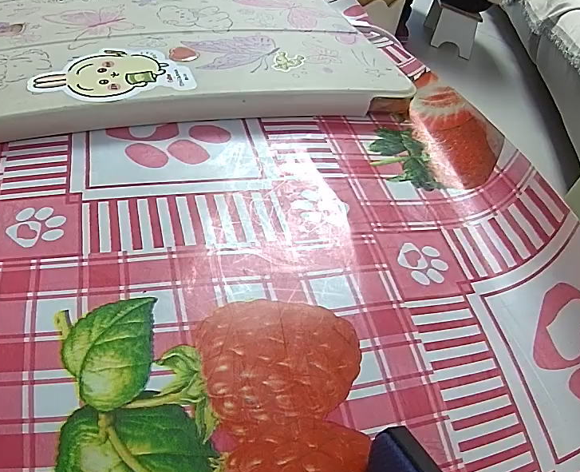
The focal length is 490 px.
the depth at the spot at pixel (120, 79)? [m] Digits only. 0.185
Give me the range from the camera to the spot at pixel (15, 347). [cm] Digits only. 11.2
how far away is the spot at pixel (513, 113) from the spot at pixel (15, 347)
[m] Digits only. 1.771
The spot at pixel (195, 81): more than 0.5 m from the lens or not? no
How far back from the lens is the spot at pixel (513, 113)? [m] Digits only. 1.580
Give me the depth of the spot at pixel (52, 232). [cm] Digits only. 14.1
